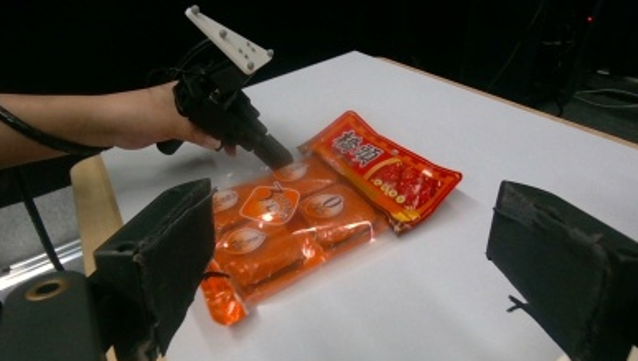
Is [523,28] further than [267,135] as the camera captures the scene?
Yes

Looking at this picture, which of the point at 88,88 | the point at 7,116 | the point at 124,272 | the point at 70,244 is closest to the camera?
the point at 124,272

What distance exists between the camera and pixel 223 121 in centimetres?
35.3

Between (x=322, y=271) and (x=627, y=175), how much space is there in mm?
322

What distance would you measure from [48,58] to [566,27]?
6.597ft

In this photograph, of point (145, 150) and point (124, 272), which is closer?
point (124, 272)

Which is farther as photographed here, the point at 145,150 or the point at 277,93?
the point at 277,93

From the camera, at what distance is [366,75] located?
625 mm

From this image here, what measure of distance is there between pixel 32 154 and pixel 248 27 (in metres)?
1.067

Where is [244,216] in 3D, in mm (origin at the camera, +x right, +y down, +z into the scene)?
(-69, 34, 333)

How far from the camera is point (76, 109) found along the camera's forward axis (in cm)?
35.2

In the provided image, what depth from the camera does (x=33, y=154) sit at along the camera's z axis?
36.1cm

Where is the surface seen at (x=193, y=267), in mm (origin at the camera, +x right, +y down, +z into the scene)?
(-30, 21, 85)

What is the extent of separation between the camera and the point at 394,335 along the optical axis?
25.1 cm

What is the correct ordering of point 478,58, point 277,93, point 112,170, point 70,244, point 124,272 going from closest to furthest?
point 124,272, point 112,170, point 277,93, point 70,244, point 478,58

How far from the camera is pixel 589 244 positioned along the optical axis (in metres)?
0.065

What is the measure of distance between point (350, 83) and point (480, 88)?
1197 millimetres

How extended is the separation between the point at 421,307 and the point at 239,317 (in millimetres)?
136

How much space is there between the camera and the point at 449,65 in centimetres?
155.4

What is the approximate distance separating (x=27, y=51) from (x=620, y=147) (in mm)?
1360

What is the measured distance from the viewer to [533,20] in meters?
1.337

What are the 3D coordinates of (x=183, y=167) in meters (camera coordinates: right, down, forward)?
(-0.171, -0.017, 0.451)

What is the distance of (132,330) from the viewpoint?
69 mm
